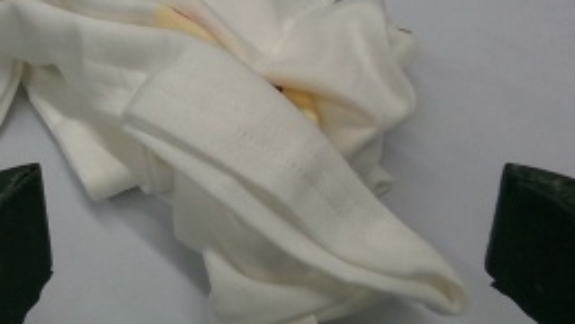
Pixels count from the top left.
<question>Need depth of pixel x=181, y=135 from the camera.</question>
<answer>Roughly 5.0 in from the viewpoint.</answer>
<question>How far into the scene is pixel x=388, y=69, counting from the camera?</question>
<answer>6.1 in.</answer>
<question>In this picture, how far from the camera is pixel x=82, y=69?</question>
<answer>Roughly 6.2 in.</answer>
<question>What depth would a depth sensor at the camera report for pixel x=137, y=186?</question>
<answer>Roughly 6.7 in.</answer>
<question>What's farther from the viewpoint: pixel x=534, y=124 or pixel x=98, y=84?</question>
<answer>I'd go with pixel x=534, y=124.</answer>
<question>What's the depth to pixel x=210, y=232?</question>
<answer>The camera is 5.5 in from pixel x=210, y=232.</answer>
